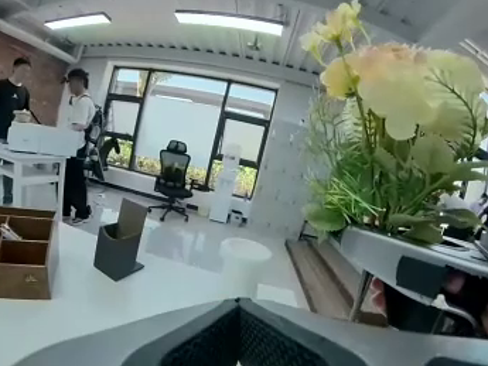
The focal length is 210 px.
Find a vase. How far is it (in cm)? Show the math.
Position in the image: (242, 260)
Opposite edges: (222, 267), (265, 267)
Size in the image = 265 - 222 = 43 px
Physical size ≈ 5.0 cm
Distance from the camera = focal length · physical size / size in the image = 210 · 5.0 / 43 = 24.4 cm
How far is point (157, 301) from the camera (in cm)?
38.2
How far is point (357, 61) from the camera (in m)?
0.113
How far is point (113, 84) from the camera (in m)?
3.721
